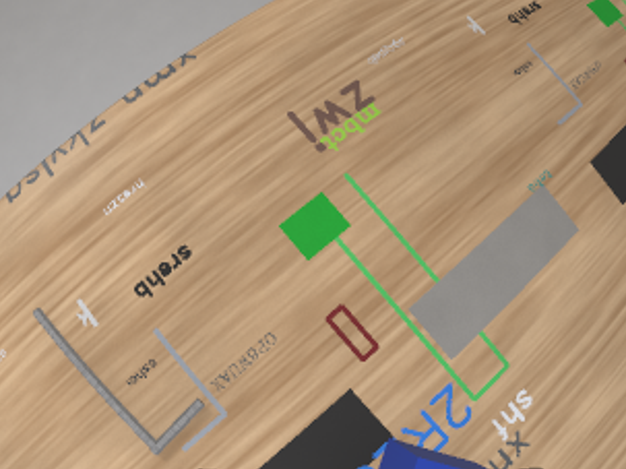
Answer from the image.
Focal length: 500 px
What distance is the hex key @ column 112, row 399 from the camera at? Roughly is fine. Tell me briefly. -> Approximately 16 centimeters.
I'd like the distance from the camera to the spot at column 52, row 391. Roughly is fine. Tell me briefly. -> It's about 16 centimeters away.
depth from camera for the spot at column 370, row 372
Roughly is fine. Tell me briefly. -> Estimated at 17 centimeters.
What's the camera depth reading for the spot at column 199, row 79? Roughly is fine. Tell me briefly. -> Its depth is about 19 centimeters.
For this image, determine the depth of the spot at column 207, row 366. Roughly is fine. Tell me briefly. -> Its depth is about 17 centimeters.
